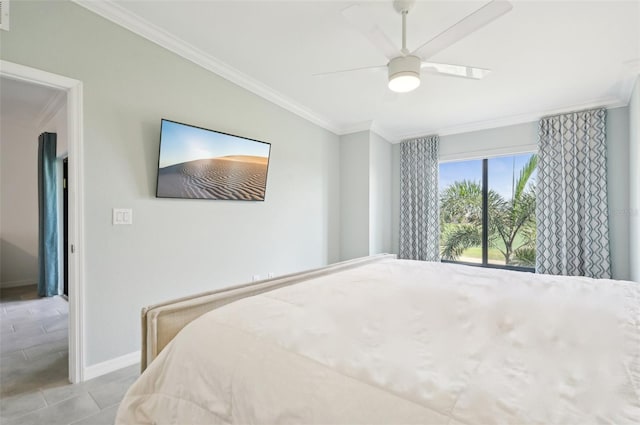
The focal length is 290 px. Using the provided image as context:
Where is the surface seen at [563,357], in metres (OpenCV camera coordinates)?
(0.66, 0.39, 0.78)

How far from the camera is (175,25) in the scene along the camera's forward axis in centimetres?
221

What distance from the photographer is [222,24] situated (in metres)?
2.17

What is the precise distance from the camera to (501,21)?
2037 millimetres

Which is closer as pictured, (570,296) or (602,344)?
(602,344)

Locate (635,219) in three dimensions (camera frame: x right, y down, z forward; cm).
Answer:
(318, 7, 289)

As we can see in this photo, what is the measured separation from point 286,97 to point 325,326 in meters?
3.02

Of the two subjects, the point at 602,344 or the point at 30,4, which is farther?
the point at 30,4

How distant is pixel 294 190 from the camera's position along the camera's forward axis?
3684 mm

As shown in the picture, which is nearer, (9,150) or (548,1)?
(548,1)

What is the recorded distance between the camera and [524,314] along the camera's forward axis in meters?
1.09

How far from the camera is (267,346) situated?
86 centimetres

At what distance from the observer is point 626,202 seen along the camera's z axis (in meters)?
3.21

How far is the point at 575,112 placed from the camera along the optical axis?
3.46 metres

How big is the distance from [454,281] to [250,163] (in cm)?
220

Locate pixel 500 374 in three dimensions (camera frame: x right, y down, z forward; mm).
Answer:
(437, 392, 693)

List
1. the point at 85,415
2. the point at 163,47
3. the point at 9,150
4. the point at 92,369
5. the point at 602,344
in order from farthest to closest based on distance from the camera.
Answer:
the point at 9,150
the point at 163,47
the point at 92,369
the point at 85,415
the point at 602,344

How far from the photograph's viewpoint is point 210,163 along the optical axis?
2615 millimetres

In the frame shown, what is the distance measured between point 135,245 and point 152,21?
1712 mm

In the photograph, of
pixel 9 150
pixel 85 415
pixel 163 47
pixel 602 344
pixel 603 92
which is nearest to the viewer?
pixel 602 344

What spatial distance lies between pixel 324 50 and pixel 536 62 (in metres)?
1.90

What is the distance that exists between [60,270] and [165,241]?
3121mm

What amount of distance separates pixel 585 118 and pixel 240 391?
4.54 metres
